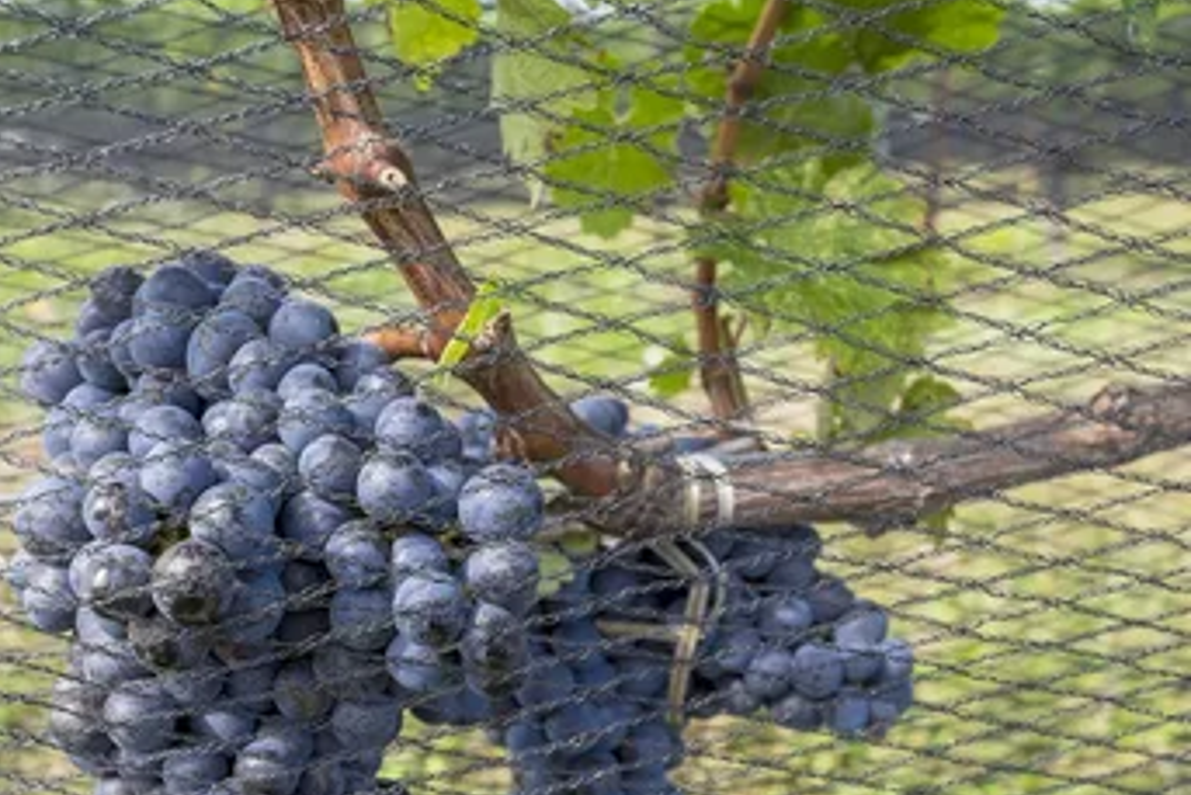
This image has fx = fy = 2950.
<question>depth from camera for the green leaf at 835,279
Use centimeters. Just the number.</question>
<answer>69.6</answer>
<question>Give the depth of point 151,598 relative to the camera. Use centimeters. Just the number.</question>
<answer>55.2</answer>
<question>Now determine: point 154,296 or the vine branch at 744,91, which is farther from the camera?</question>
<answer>vine branch at 744,91</answer>
